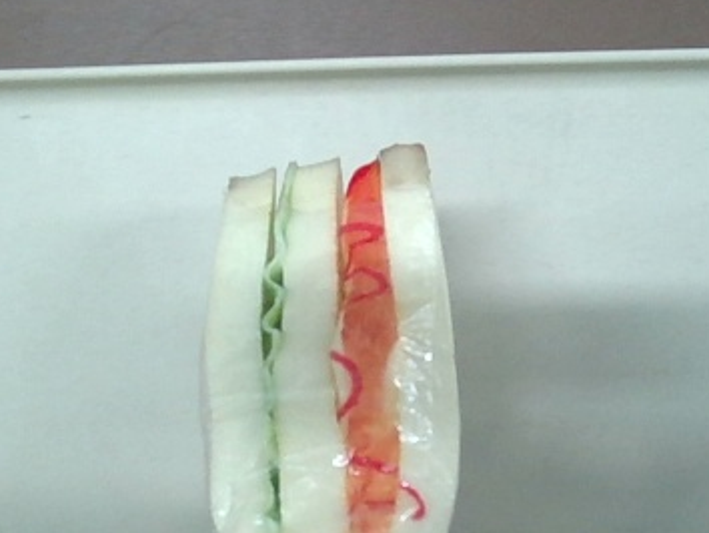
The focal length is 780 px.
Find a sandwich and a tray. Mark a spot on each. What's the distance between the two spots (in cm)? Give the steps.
Sandwich: pixel (329, 481), depth: about 14.1 cm
Tray: pixel (705, 381), depth: about 27.1 cm
Offset in the image plane: about 12.3 cm
Depth offset = 27.1 - 14.1 = 13.0 cm
Distance = sqrt(offset in the image plane^2 + depth offset^2) = sqrt(12.3^2 + 13.0^2) = 17.9 cm
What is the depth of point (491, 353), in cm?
27.0
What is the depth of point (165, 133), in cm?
25.3
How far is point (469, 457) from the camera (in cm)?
28.0
